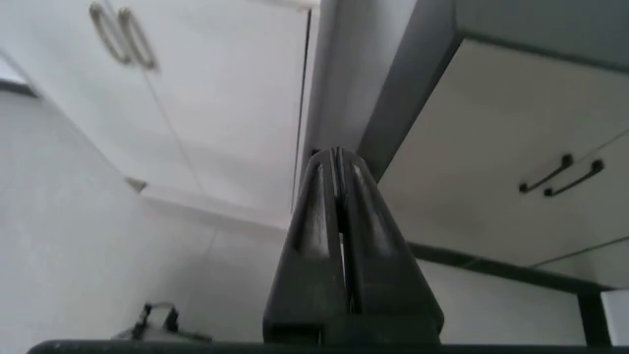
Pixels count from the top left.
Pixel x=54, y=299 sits 100.7 centimeters from the camera.
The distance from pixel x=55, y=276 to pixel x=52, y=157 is 43.5 centimeters.
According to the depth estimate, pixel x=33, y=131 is 120.6 centimeters from the camera.
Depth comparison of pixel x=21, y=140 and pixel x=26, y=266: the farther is pixel x=21, y=140.
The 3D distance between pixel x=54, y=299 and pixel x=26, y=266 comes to 15.0 centimeters.
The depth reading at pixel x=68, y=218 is 109.7 centimeters.
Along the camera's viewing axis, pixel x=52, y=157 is 116.9 centimeters out.
